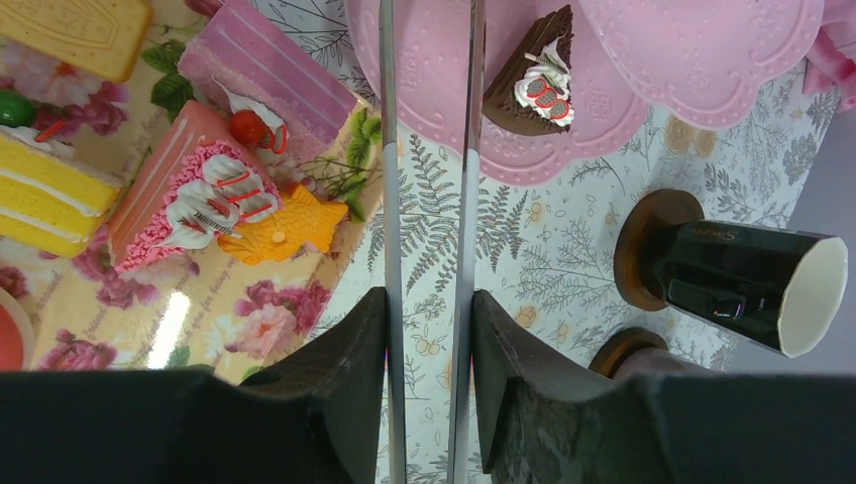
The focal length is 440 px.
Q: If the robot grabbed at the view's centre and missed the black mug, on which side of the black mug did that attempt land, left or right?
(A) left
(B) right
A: (A)
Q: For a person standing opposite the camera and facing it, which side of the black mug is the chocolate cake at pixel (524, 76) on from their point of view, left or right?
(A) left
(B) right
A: (B)
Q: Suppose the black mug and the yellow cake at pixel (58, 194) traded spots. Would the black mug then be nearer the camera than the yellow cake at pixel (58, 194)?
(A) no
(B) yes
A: (B)
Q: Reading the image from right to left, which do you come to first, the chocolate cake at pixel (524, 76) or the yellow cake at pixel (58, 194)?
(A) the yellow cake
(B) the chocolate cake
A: (B)
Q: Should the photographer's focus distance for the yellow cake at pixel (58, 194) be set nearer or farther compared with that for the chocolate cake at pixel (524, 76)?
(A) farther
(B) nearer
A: (B)
